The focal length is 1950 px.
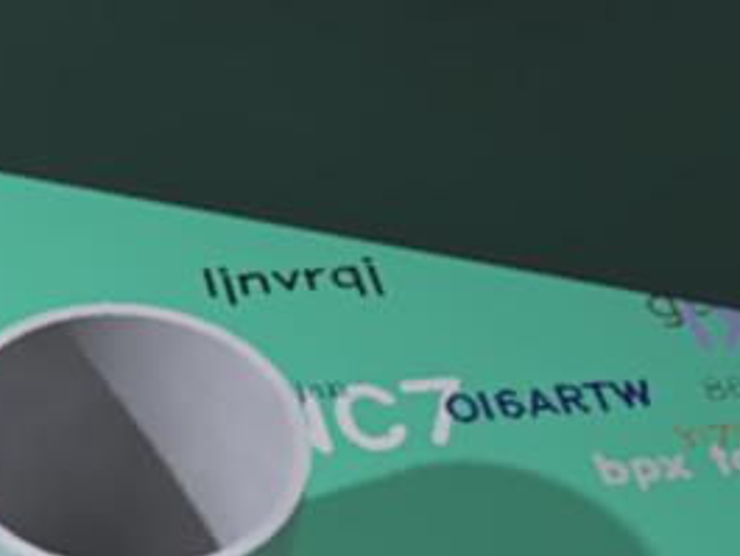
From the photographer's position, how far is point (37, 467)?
431 mm

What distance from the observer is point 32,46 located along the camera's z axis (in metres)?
0.525

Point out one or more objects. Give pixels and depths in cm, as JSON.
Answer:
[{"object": "mug", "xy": [113, 487], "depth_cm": 44.4}]

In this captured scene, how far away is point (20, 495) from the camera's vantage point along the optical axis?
1.424 feet

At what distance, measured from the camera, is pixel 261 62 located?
518 mm

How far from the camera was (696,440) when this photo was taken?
0.533 meters

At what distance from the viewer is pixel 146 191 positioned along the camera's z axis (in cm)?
56.8

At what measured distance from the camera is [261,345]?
1.755 ft
